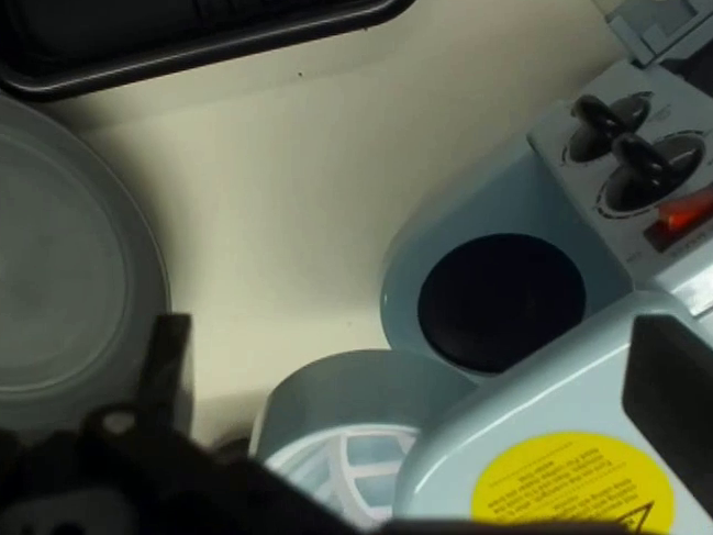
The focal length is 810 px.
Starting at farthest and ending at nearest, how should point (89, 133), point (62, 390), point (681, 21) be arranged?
1. point (62, 390)
2. point (89, 133)
3. point (681, 21)

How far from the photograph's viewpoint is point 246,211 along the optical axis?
46.2 cm

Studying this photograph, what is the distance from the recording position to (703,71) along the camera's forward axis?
36.3 centimetres

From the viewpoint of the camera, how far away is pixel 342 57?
1.391 ft

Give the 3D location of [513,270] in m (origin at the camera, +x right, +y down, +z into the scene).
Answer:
(0.079, 0.001, 0.431)

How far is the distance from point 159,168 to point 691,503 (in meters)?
0.307

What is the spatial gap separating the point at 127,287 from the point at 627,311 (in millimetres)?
305

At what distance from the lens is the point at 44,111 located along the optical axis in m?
0.433

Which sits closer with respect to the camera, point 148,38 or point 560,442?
point 560,442

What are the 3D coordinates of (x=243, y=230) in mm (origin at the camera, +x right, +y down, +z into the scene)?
(-67, -22, 468)

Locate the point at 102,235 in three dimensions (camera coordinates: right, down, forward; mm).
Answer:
(-150, -19, 462)

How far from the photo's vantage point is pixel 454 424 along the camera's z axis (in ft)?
0.922

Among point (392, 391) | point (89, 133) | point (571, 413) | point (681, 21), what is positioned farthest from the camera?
point (89, 133)

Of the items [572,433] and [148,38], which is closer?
[572,433]

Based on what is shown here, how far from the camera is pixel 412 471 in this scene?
0.289 m

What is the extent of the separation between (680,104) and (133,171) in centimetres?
28.0

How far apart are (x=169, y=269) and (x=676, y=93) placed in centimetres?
28.5

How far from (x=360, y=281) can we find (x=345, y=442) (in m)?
0.174

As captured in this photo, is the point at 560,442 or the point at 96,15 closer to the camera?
the point at 560,442

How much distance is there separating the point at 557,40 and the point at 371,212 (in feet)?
0.433

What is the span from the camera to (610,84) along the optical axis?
1.279 feet

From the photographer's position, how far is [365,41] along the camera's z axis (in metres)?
0.420

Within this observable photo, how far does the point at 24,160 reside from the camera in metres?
0.442
